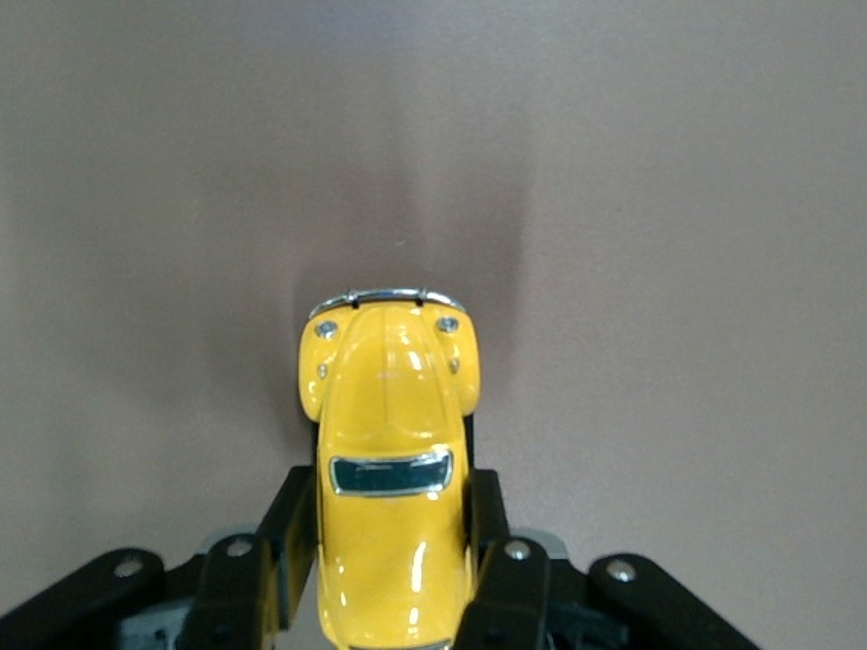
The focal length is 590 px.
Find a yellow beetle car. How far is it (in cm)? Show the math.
Location: (390, 355)
Edges: (317, 469), (469, 469)
Span in the image = 469 − 317 = 152 px
Physical span ≈ 3.6 cm
Distance = focal length × physical span / span in the image = 590 × 3.6 / 152 = 14.0 cm
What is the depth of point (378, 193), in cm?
15.9
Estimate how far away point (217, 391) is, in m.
0.164
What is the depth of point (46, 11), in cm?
14.7
